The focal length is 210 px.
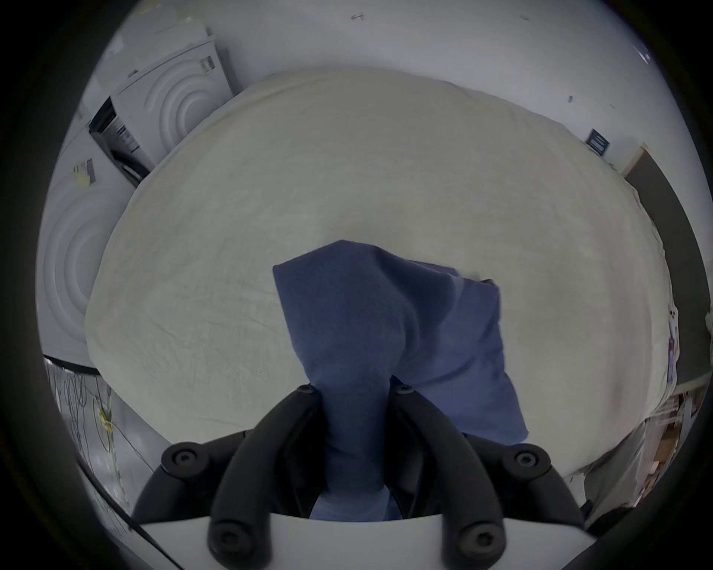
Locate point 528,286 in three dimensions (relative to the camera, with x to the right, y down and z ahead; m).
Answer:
(0.221, 0.001, 0.213)

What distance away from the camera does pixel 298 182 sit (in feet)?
0.896

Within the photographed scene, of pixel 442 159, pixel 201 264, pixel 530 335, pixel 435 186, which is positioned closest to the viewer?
pixel 530 335

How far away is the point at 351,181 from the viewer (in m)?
0.269

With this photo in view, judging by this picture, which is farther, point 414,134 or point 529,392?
point 414,134

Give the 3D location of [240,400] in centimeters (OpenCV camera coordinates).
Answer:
(-12.4, 12.3, 18.1)

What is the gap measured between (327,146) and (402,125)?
16.0 cm

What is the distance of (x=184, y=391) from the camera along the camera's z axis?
0.181m

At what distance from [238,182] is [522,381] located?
0.485 metres

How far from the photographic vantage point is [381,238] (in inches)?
9.36

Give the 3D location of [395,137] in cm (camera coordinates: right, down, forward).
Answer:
(6.8, -26.0, 30.7)

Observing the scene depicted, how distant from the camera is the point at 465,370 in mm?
176

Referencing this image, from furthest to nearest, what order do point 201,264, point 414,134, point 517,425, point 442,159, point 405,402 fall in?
point 414,134
point 442,159
point 201,264
point 517,425
point 405,402

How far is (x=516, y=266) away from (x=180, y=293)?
452mm

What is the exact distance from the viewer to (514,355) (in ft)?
0.614

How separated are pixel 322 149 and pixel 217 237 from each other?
21.4 centimetres

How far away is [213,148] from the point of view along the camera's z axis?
0.337 m

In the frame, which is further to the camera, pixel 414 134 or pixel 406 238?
pixel 414 134

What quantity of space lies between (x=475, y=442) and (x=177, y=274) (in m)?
0.363

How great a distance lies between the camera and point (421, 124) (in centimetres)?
32.8

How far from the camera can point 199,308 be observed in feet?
0.710

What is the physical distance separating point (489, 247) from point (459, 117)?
377 millimetres
